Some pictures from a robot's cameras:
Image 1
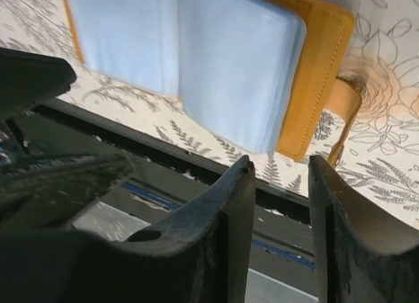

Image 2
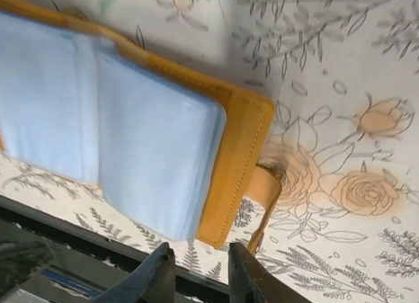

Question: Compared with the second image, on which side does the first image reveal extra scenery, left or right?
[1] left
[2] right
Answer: 1

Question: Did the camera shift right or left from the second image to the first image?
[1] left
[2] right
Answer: 1

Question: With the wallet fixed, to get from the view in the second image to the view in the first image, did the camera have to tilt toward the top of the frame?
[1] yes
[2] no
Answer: 2

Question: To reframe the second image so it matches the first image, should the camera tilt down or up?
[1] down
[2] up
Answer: 1

